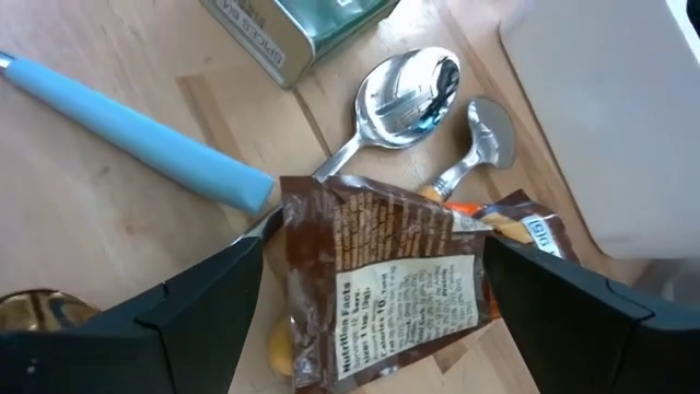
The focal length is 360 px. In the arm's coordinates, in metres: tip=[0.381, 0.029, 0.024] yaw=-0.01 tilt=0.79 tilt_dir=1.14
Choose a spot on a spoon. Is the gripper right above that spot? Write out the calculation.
Spoon: at (407, 92)
Spot straight below the gripper: (355, 266)
Offset right in the image ≈ 0.027 m
Offset up in the image ≈ 0.082 m
Image right, in the arm's axes = (cos(yaw), sin(yaw)) = (cos(-0.01), sin(-0.01)) = (1.000, -0.010)
Image up, in the arm's axes = (-sin(yaw), cos(yaw)) = (0.010, 1.000)
Move = offset right · image right + offset up · image up = 0.027 · (1.000, -0.010) + 0.082 · (0.010, 1.000) = (0.028, 0.082) m
Goal = tip + move = (0.381, 0.029) + (0.028, 0.082) = (0.409, 0.111) m
Distance to move = √(0.028² + 0.082²) = 0.087 m
Lined up (within 0.02 m)? 0.087 ≥ 0.02, so no
